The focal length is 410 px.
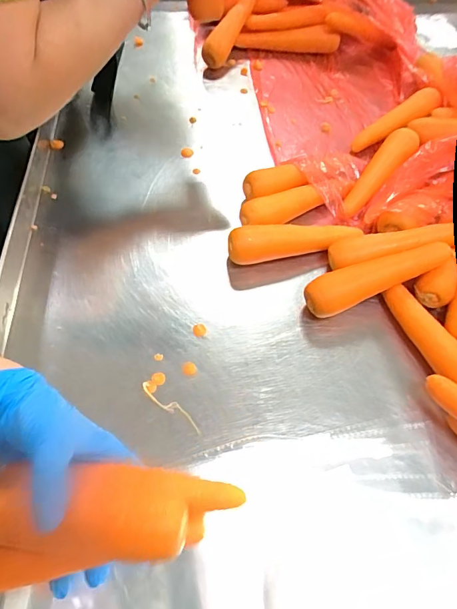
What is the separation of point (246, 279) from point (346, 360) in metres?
0.145

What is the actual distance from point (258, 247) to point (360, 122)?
1.126 feet

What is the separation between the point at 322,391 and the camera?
1.349ft

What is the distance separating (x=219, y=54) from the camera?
0.685 metres

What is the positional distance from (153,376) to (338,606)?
0.245m

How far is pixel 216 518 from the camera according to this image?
1.120ft

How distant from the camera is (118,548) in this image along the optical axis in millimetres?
248

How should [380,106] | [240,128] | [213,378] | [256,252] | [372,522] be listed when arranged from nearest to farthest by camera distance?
[372,522], [213,378], [256,252], [240,128], [380,106]

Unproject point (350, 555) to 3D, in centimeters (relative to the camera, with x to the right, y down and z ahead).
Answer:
(9.8, 20.3, 33.4)

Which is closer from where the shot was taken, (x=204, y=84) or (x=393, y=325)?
(x=393, y=325)

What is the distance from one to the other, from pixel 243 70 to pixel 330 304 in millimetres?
487

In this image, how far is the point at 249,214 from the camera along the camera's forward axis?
478 millimetres

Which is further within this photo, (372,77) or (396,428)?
(372,77)

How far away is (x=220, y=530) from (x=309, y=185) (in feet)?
1.309

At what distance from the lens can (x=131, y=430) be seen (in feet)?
1.227

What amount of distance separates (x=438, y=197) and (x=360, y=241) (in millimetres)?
138

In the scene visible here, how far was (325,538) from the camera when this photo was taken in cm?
34.1

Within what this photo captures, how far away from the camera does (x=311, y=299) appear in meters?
0.440

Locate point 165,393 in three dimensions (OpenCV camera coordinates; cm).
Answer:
(-6.1, 8.6, 40.0)

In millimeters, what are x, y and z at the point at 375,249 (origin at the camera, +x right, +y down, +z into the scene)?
(163, -61, 458)

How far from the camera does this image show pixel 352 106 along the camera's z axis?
67.7 centimetres

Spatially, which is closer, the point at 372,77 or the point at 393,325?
the point at 393,325

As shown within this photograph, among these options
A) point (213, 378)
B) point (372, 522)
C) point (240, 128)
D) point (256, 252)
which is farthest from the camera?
point (240, 128)
